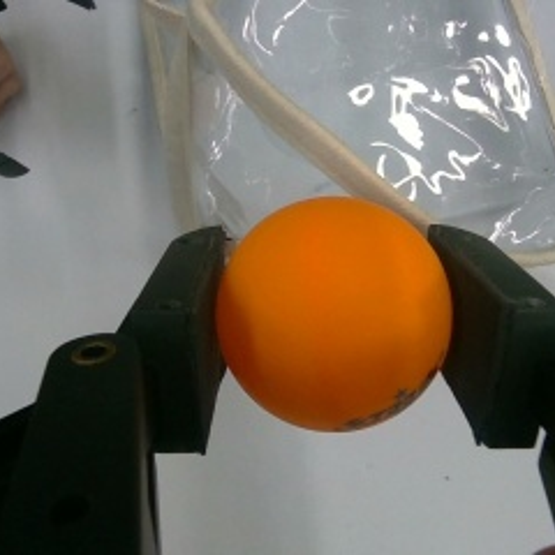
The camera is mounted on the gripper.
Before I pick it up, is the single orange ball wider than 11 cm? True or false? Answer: False.
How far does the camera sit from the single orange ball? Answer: Its depth is about 8.4 cm.
